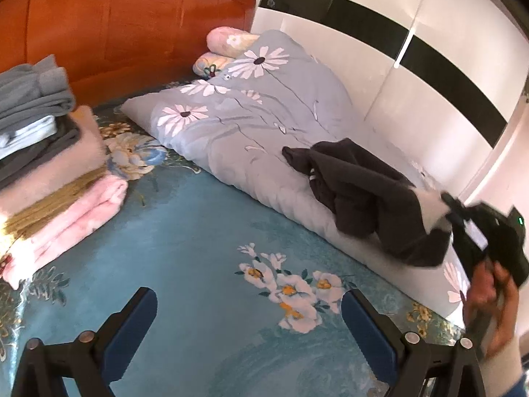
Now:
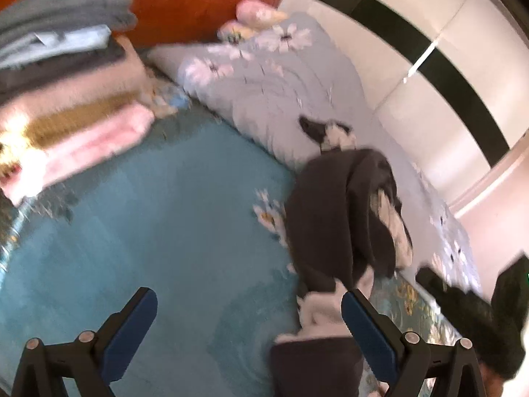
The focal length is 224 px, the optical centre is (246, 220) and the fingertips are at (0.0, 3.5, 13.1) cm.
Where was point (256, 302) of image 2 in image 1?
[247, 365]
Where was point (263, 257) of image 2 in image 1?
[254, 318]
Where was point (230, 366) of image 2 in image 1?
out of view
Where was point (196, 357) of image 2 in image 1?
out of view
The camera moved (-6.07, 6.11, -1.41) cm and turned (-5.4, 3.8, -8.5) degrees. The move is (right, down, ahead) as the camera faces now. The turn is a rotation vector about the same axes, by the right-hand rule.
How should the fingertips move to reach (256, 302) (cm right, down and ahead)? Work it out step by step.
Match in image 1: (247, 365)
Lens distortion: too large to triangulate
Depth by eye ≈ 30.7 cm
Right of the camera ≈ 1.5 cm
Down from the camera ≈ 11.7 cm
Offset = (right, down, depth) - fingertips = (1.5, 11.7, 30.7) - (0.0, 3.5, 13.1) = (1.5, 8.2, 17.6) cm
Between the fingers? no
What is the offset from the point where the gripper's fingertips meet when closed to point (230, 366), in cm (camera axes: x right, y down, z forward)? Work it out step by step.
Match in image 1: out of view, so can't triangulate
Depth by eye ≈ 24.1 cm
Right of the camera ≈ -2.1 cm
Down from the camera ≈ 18.6 cm
Offset = (right, down, depth) - fingertips = (-2.1, 18.6, 24.1) - (0.0, 3.5, 13.1) = (-2.1, 15.1, 11.0) cm
Between the fingers? no
